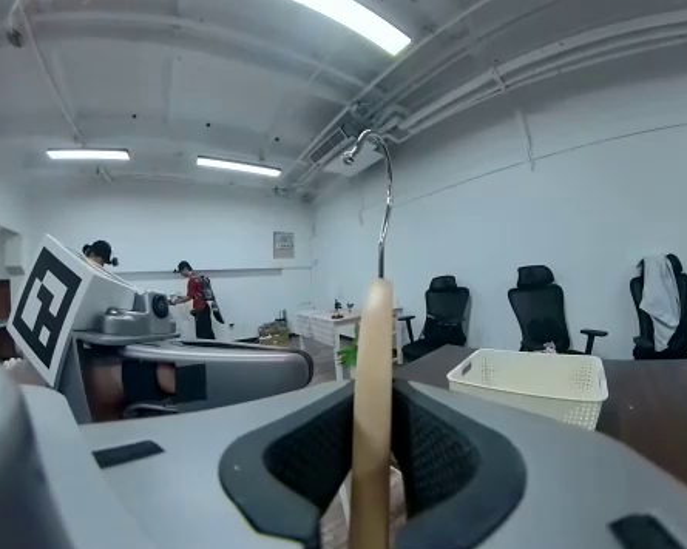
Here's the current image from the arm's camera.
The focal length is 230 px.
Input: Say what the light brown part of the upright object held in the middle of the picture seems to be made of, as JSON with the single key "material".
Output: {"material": "wood"}
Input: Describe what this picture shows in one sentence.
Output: A gripper holds a wooden clothes hanger with a metal hook in a white-walled room with black office chairs, a cream basket on a brown table, and two people in the background.
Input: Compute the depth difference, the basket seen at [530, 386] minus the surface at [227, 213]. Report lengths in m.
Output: -3.82 m
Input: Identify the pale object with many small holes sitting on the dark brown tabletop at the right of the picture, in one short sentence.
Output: It is a cream-colored basket.
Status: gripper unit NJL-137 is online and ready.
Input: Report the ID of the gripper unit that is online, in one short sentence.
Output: The gripper unit's ID is NJL-137.
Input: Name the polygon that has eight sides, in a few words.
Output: An octagon
